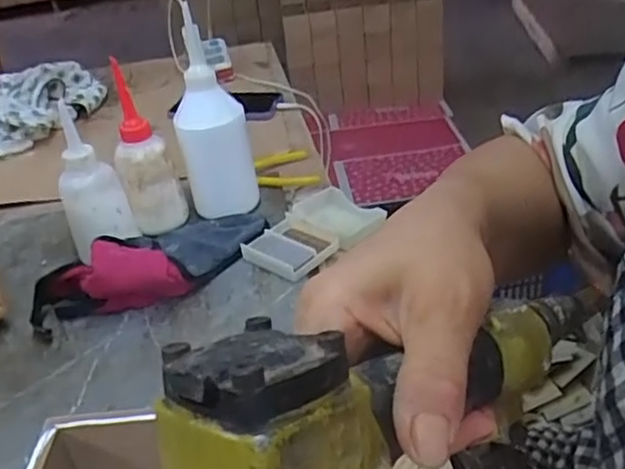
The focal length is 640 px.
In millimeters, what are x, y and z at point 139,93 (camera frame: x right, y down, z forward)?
(-279, -227, 1035)

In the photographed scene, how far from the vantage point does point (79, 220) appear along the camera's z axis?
58.9 cm

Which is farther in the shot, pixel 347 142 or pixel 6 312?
pixel 347 142

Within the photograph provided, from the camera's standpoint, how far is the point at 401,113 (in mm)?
2170

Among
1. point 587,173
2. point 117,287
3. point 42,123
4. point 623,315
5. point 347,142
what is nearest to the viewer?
point 623,315

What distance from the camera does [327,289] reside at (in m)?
0.227

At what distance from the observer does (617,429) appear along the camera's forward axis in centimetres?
27.3

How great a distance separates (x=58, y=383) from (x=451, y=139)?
69.08 inches

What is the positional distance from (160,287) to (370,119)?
165.2 centimetres

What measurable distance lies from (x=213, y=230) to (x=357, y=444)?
465mm

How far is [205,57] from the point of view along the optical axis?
1.105 meters

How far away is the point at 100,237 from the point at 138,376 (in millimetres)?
144

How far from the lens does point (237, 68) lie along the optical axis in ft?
3.490

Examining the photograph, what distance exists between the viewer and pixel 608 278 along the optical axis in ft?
1.178

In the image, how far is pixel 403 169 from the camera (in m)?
1.886

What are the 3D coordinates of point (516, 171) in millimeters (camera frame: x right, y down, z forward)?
(112, -34, 352)

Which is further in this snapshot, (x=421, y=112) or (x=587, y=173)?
(x=421, y=112)

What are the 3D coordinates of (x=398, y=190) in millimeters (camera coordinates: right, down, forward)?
(238, -123, 1787)

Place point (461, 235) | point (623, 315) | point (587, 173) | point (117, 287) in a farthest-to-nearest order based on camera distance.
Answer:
point (117, 287), point (587, 173), point (623, 315), point (461, 235)

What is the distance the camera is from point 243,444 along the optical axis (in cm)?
15.9

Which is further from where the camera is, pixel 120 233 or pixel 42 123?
pixel 42 123

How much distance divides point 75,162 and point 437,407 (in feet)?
1.550

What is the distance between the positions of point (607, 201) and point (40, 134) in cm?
78.7
